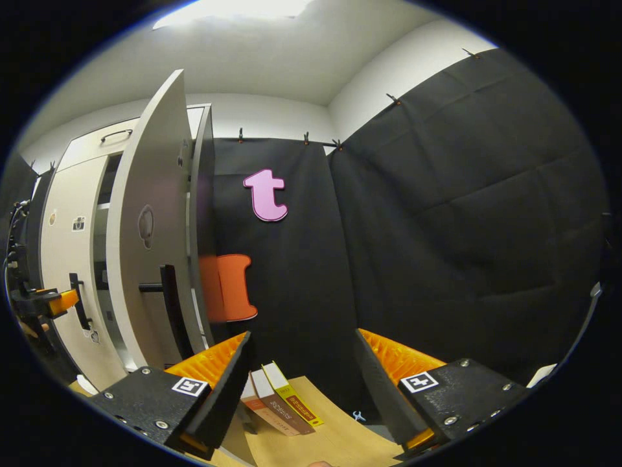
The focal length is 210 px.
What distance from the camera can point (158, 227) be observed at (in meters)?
0.220

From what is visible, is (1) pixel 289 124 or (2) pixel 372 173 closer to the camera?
(2) pixel 372 173

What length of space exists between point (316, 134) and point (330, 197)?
1.379 metres

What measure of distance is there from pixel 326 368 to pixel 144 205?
1107 millimetres

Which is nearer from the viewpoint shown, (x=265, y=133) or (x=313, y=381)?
(x=313, y=381)

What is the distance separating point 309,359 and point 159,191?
1.016m

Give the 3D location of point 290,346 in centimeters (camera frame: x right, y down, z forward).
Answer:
(-9.1, 60.6, 84.9)

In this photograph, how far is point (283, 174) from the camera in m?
1.113

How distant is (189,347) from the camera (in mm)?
147

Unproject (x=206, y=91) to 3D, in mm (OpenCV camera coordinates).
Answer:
(-1196, -1918, 1661)

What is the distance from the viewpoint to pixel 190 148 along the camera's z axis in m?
0.414

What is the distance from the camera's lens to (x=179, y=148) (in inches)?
12.15

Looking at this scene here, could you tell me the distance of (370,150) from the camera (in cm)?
101.7

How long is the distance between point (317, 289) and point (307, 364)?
45.2 centimetres

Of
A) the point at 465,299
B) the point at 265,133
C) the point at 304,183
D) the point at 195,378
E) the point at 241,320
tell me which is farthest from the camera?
the point at 265,133

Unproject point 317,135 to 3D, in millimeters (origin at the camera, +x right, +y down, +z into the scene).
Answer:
(89, -1259, 2105)

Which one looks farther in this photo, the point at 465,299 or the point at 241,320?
the point at 241,320

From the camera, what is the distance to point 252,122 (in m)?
1.829

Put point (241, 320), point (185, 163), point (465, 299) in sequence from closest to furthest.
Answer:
point (185, 163), point (465, 299), point (241, 320)

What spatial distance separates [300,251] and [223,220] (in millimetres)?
415

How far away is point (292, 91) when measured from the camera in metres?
2.042

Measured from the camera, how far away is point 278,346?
83.0 cm

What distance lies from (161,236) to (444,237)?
81.8 cm
